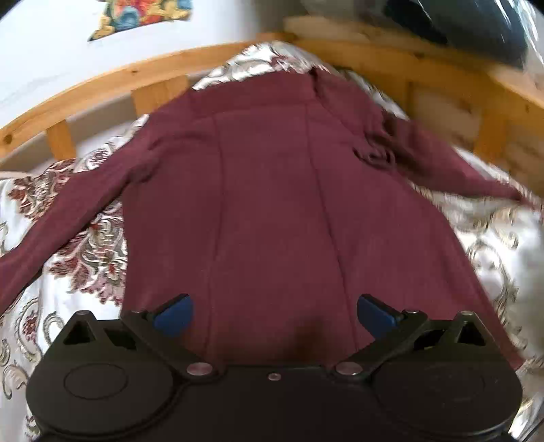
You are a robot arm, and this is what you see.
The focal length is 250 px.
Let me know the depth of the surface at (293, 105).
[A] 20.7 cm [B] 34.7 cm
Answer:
[B]
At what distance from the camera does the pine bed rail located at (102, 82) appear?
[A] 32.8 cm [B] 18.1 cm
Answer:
[A]
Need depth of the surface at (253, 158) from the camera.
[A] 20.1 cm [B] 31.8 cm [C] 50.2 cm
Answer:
[B]
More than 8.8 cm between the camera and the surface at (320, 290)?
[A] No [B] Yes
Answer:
[B]
